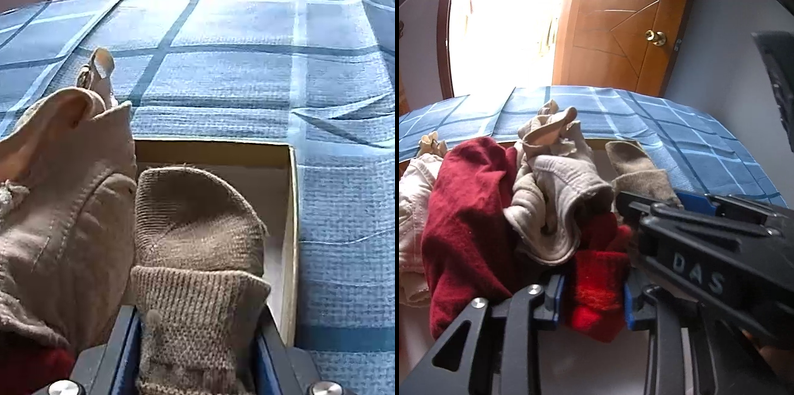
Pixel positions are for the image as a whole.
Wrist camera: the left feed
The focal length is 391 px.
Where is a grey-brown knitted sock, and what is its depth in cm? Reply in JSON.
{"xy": [195, 288], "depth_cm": 10.1}
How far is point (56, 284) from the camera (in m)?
0.11
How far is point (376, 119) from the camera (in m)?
0.17
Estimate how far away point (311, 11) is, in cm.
25.7
